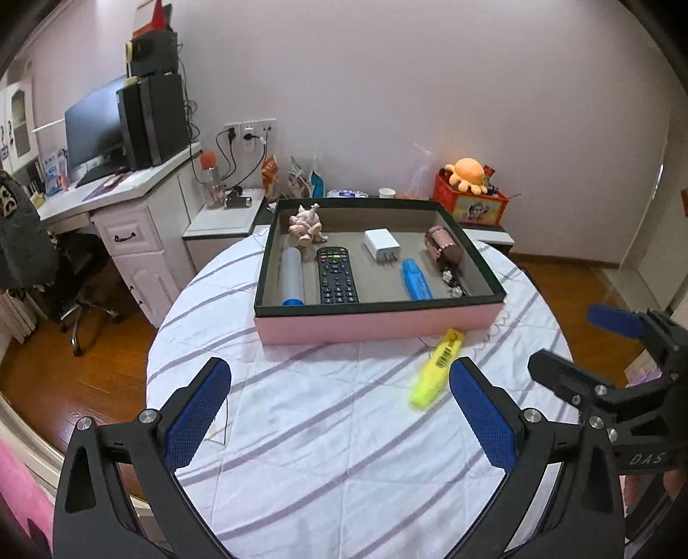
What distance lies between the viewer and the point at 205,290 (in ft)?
1.08

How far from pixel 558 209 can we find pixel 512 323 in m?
1.68

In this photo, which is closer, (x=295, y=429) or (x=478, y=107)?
(x=295, y=429)

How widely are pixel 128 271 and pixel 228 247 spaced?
450 millimetres

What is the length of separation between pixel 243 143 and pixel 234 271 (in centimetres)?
95.9

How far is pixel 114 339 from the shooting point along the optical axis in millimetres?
1005

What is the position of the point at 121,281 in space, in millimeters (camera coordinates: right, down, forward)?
(-1399, -8, 1296)

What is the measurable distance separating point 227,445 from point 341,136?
117.7 centimetres

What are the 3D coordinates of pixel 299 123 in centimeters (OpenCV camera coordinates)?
(-16.7, -70.1, 100.5)

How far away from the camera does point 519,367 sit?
0.25m

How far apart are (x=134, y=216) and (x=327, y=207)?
2.373ft

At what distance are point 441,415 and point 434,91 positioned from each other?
123.2 cm

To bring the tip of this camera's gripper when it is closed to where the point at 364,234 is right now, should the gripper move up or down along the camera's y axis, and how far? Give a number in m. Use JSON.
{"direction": "up", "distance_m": 0.108}

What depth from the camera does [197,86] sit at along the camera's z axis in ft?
2.69

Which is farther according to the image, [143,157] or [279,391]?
[143,157]

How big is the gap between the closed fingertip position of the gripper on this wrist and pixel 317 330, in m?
0.14

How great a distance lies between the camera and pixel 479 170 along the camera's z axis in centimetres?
96.7

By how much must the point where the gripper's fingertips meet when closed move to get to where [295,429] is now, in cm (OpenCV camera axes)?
(-3.7, 9.6, 7.8)

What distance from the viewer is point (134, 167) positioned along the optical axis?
0.73 metres

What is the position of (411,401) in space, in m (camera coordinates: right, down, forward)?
(0.072, 0.115, 0.232)

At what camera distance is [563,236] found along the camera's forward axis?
4.640ft

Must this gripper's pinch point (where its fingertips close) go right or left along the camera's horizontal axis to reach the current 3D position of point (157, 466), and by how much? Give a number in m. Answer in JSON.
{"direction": "left", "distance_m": 0.046}

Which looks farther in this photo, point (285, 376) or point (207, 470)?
point (285, 376)

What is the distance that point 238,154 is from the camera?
1064 mm

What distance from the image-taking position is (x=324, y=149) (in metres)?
1.09

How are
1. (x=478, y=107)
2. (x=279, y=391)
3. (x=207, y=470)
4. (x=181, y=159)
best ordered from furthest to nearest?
1. (x=478, y=107)
2. (x=181, y=159)
3. (x=279, y=391)
4. (x=207, y=470)

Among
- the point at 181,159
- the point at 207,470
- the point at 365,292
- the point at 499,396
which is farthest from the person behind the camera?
the point at 181,159
